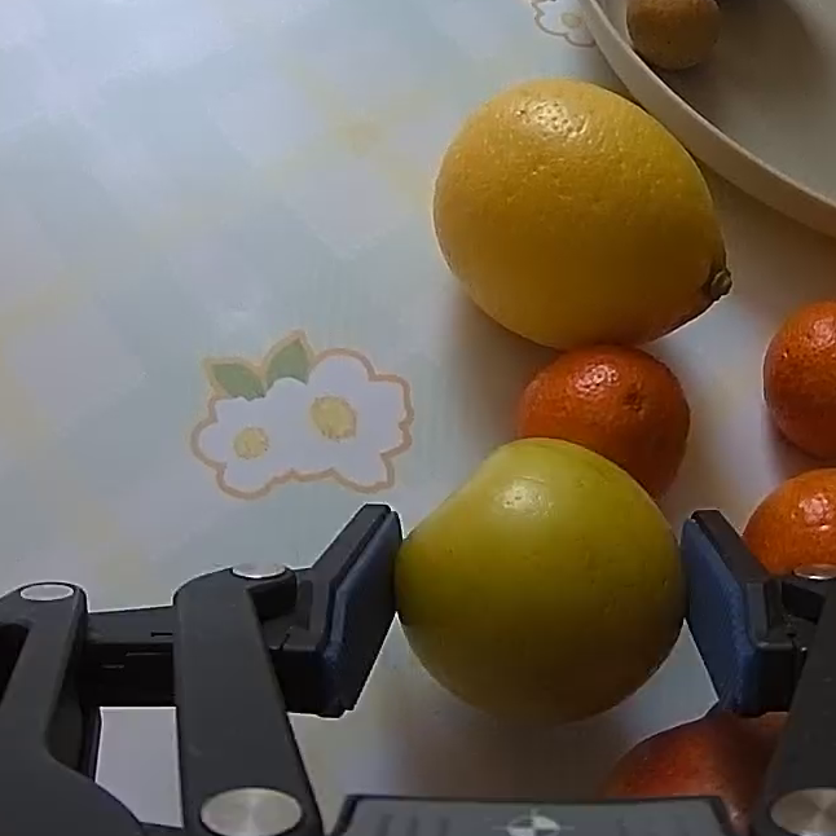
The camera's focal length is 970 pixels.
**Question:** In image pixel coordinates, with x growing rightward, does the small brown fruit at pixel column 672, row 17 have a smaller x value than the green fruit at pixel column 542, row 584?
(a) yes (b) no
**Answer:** b

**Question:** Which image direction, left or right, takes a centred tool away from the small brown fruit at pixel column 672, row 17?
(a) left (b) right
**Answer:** a

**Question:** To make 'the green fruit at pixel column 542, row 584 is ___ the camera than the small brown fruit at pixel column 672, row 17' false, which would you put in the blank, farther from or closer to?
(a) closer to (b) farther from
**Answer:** b

